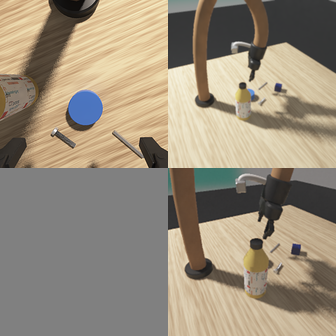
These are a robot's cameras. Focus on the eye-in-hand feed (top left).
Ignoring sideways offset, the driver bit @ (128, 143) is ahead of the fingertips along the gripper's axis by 0.104 m.
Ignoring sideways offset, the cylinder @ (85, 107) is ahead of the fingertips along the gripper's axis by 0.102 m.
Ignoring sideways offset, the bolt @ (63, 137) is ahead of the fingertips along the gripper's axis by 0.103 m.
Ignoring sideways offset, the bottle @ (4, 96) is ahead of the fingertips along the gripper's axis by 0.042 m.
